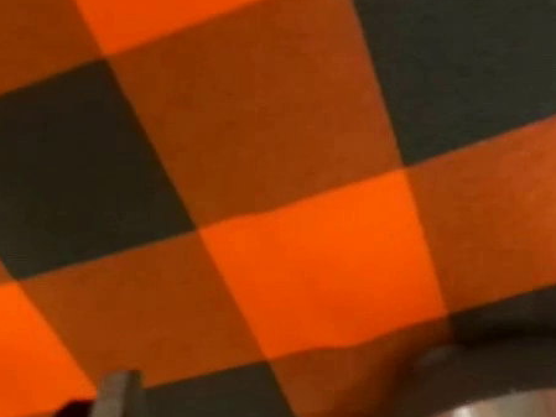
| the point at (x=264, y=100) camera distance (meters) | 0.15 |
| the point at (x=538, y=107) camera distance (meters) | 0.15 |
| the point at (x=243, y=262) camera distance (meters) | 0.17 |
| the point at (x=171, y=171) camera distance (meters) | 0.16 |
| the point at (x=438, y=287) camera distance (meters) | 0.18 |
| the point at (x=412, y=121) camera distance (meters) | 0.16 |
